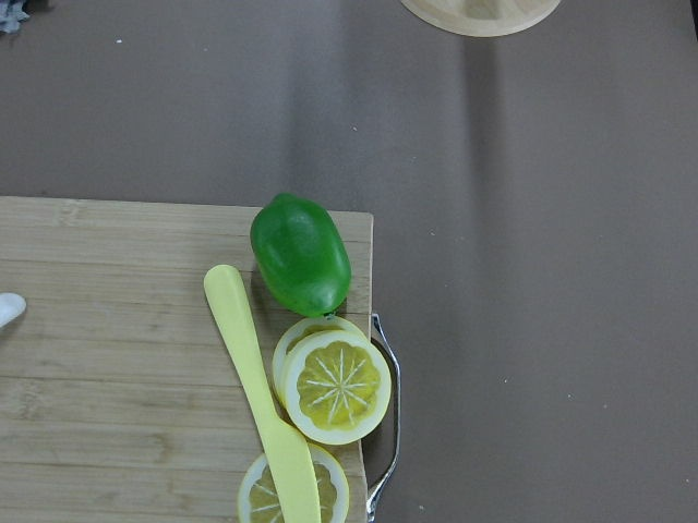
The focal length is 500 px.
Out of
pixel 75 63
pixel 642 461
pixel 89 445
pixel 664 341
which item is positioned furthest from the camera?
pixel 75 63

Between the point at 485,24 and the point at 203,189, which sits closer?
the point at 203,189

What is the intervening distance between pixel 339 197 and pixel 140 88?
0.529 feet

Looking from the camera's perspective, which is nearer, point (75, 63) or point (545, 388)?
point (545, 388)

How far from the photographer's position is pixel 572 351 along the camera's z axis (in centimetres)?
31.2

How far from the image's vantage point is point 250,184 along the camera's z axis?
1.102 feet

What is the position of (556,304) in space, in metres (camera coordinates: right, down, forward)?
(0.131, 0.028, 0.320)

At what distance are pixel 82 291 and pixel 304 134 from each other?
0.172 meters

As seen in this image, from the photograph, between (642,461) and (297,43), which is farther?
(297,43)

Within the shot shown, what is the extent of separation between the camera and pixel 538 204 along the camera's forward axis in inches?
13.34

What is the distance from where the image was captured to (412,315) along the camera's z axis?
31.5 cm

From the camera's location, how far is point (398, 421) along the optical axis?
29.7 cm

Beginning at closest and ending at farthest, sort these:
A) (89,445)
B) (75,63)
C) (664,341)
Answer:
(89,445) → (664,341) → (75,63)

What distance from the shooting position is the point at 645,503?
290mm

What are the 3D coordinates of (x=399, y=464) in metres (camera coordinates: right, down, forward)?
(0.028, 0.118, 0.291)

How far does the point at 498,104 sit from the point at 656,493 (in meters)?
0.266

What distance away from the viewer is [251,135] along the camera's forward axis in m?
0.346

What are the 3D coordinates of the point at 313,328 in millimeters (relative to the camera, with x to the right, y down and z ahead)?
(-21, 39, 286)

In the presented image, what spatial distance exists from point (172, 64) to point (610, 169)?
1.034ft

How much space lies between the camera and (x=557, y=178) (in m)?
0.345

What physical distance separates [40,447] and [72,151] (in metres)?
0.187

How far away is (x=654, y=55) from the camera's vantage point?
0.376 metres

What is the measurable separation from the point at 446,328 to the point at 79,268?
0.225m
